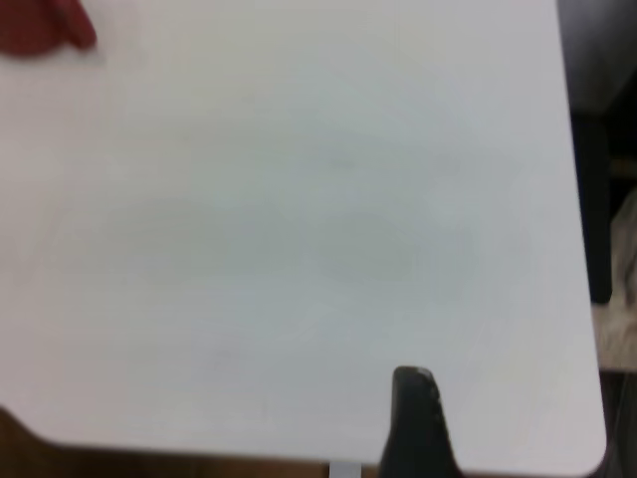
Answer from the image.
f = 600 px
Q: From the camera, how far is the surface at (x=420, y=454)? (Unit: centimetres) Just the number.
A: 9.3
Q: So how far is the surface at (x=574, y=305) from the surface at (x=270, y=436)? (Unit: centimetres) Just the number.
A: 25.4
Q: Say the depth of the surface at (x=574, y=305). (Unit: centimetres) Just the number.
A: 47.5
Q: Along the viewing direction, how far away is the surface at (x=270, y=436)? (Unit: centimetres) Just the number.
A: 42.6
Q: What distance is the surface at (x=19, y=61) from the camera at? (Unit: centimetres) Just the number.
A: 52.8
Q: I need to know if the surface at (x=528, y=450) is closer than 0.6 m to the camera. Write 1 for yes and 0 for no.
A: 1
